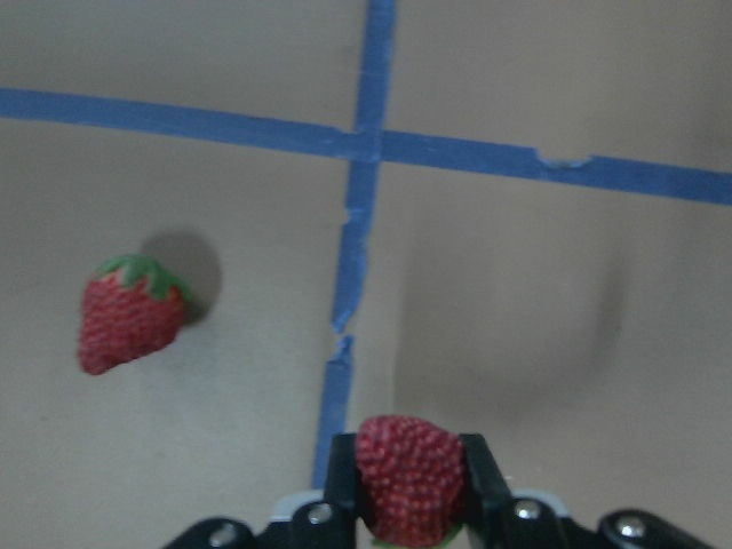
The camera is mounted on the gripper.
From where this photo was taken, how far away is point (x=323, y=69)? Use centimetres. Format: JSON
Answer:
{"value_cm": 17.0}
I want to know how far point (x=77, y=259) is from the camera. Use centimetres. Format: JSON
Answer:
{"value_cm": 18.6}
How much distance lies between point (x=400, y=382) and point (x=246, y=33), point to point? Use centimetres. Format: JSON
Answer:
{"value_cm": 12.5}
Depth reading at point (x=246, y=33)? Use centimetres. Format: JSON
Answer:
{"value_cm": 17.1}
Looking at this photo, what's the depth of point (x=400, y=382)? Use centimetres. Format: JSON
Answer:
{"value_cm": 18.0}
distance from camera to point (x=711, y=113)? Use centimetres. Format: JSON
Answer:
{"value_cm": 16.1}
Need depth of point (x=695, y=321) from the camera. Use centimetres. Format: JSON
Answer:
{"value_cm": 16.9}
